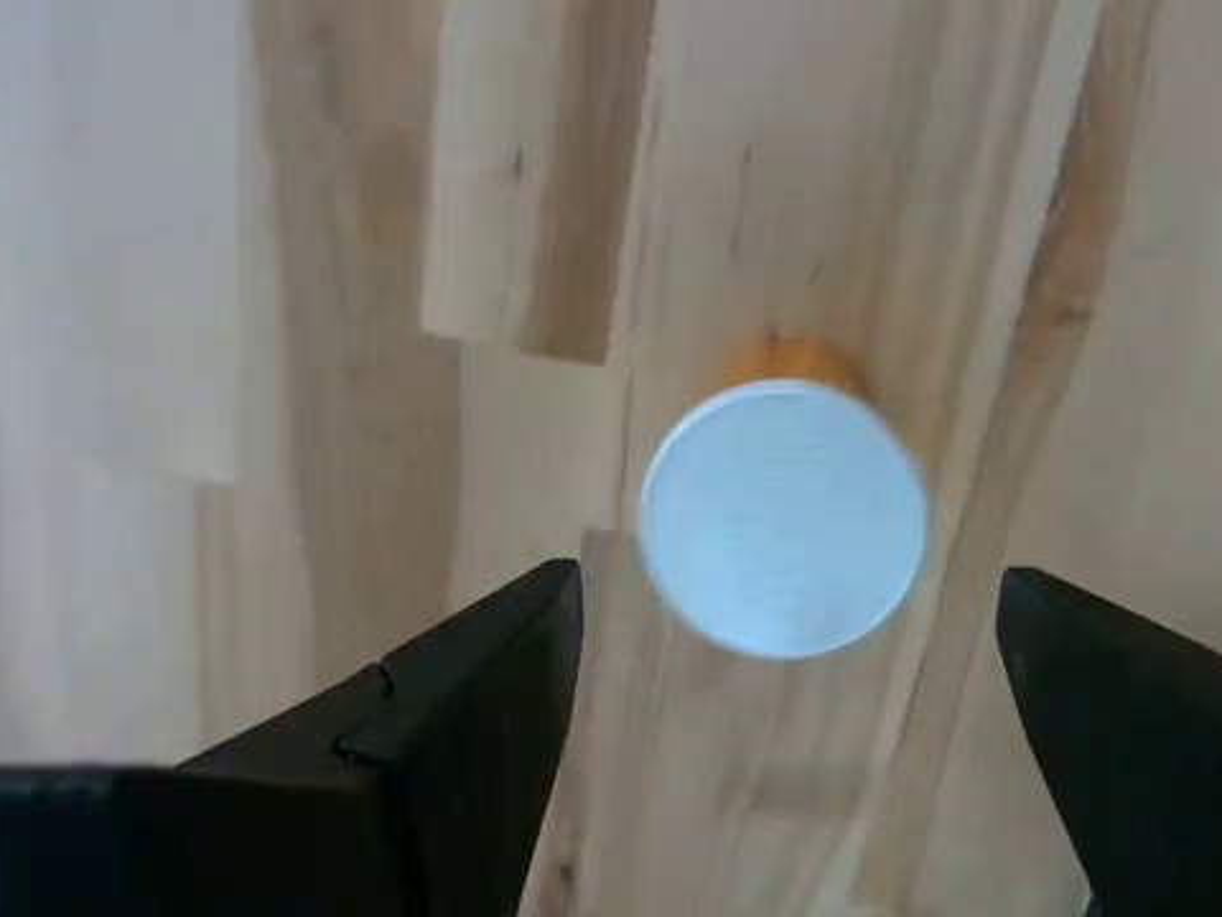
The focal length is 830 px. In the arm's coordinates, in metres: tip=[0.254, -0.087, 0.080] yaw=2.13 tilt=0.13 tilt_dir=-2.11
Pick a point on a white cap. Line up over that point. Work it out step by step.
White cap: at (782, 518)
Going straight down, the gripper lands at: (801, 554)
Offset right in the image ≈ -0.003 m
Offset up in the image ≈ 0.006 m
Image right, in the arm's axes = (cos(yaw), sin(yaw)) = (cos(2.13), sin(2.13)) = (-0.531, 0.848)
Image up, in the arm's axes = (-sin(yaw), cos(yaw)) = (-0.848, -0.531)
Move = offset right · image right + offset up · image up = -0.003 · (-0.531, 0.848) + 0.006 · (-0.848, -0.531) = (-0.003, -0.006) m
Goal = tip + move = (0.254, -0.087) + (-0.003, -0.006) = (0.251, -0.093) m
Distance to move = √((-0.003)² + (-0.006)²) = 0.007 m
Lined up to begin with (within 0.02 m)? 0.007 < 0.02, so yes
